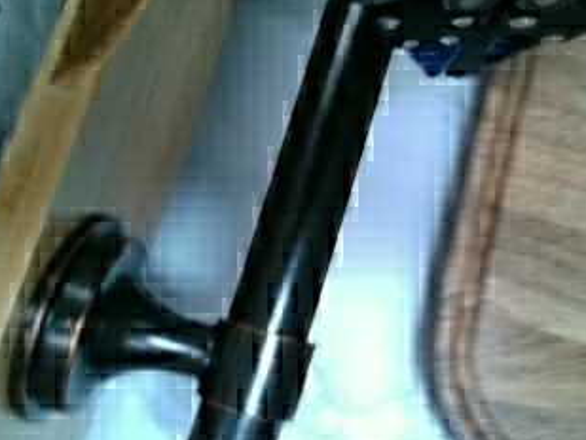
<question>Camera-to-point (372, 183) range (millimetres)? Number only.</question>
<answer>236</answer>
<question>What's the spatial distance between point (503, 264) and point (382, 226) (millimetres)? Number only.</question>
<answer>49</answer>
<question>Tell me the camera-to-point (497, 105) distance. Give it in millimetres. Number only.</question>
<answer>227</answer>
